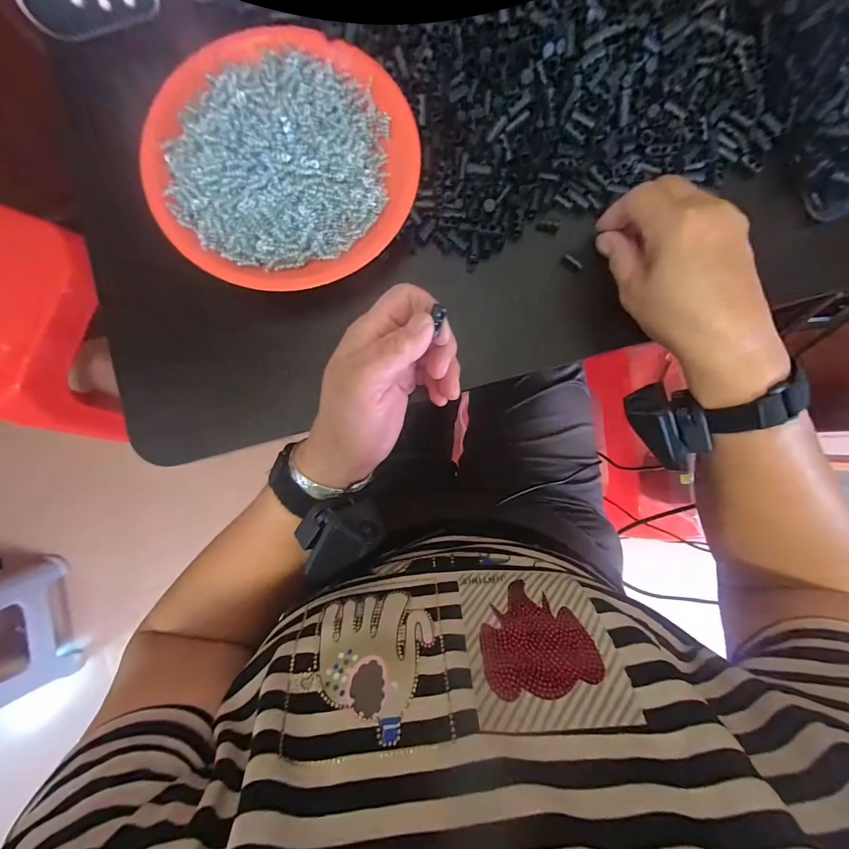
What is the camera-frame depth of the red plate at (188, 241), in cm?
26.6
